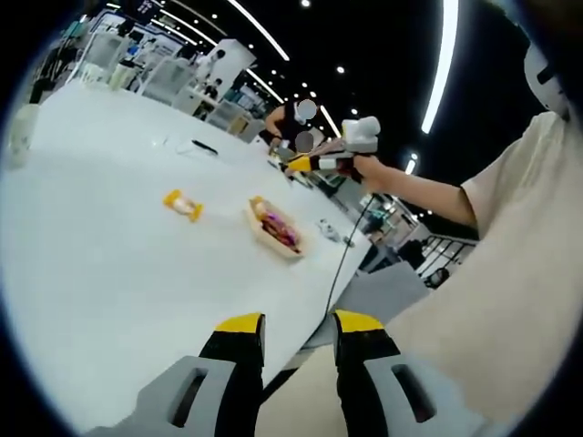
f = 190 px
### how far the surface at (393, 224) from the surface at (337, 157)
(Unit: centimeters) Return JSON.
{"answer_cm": 499.6}

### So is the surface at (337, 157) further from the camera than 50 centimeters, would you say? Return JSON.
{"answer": false}

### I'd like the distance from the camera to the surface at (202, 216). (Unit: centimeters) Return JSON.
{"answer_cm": 35.4}

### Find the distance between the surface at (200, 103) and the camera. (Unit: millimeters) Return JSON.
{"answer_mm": 2463}

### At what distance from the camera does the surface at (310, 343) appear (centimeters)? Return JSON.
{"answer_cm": 29.2}

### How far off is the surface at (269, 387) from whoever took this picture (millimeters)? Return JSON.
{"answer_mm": 177}

